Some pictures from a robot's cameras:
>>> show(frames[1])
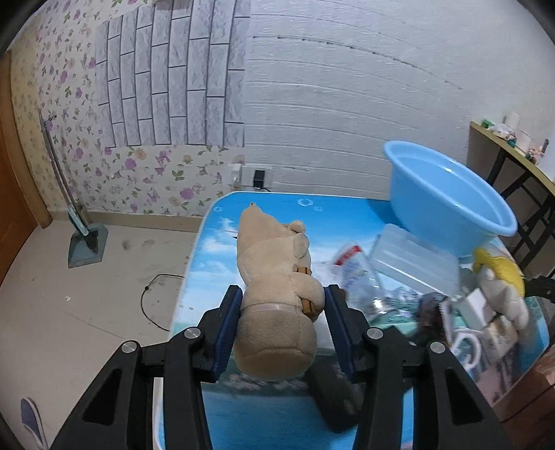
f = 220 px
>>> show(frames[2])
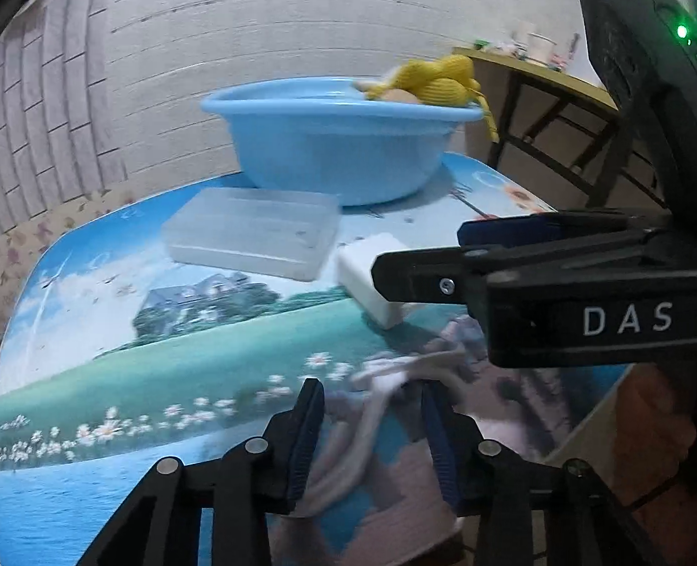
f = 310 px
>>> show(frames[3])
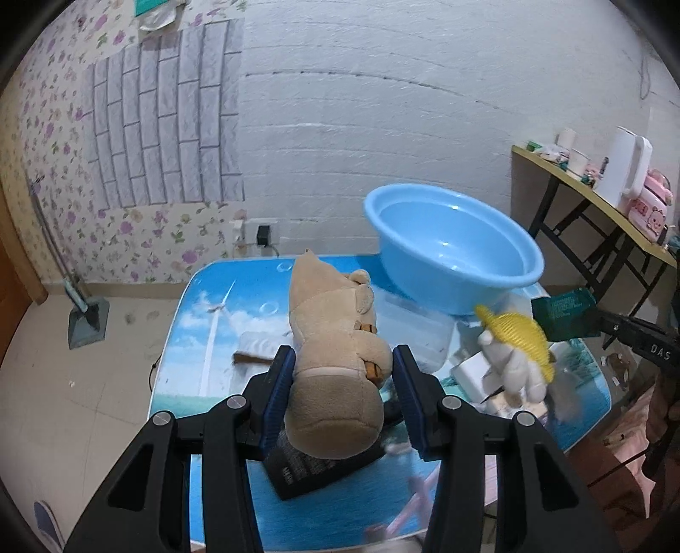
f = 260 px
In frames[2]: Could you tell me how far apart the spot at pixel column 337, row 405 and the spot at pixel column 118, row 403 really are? 11.4 cm.
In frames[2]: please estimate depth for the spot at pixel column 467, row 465 6.6 cm.
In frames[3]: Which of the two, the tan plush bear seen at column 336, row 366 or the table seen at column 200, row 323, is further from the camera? The table.
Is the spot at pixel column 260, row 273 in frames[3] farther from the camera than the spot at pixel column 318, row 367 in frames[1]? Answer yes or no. Yes.
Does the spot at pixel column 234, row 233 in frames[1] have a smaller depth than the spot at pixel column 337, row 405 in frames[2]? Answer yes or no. No.
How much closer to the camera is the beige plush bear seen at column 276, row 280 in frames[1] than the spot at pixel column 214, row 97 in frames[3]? 41.2 cm.
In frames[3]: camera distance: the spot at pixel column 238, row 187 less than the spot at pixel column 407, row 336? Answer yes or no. No.
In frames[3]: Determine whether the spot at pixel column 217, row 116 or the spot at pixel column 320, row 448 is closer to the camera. The spot at pixel column 320, row 448.
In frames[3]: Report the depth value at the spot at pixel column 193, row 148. 61.8 cm.
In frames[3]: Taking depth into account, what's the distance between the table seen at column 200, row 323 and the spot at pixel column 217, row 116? 63.1 cm.
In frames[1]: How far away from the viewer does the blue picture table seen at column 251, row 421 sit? 11.2 cm.
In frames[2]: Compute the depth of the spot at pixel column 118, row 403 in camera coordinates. 11.5 cm.
